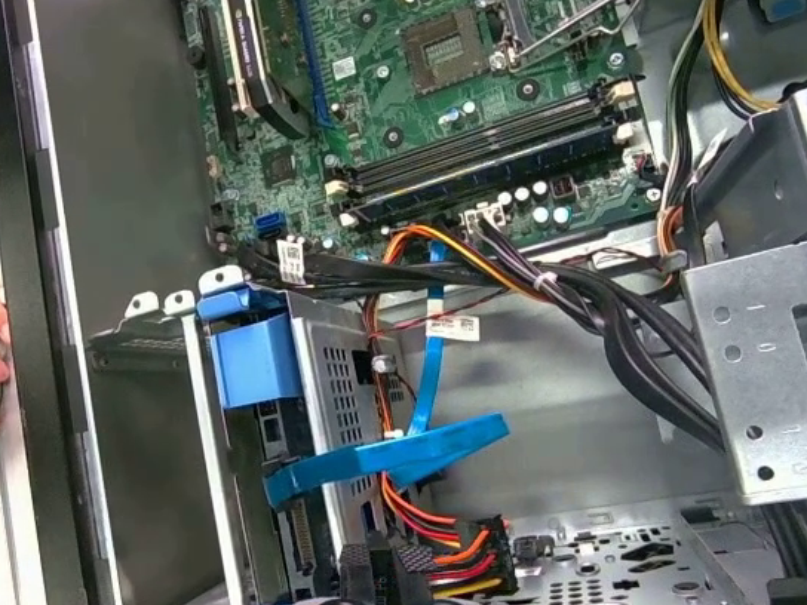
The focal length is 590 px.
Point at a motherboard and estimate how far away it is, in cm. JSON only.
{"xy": [370, 108], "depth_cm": 34.0}
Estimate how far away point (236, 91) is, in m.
0.36
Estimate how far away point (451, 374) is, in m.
0.34
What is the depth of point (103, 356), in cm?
24.5
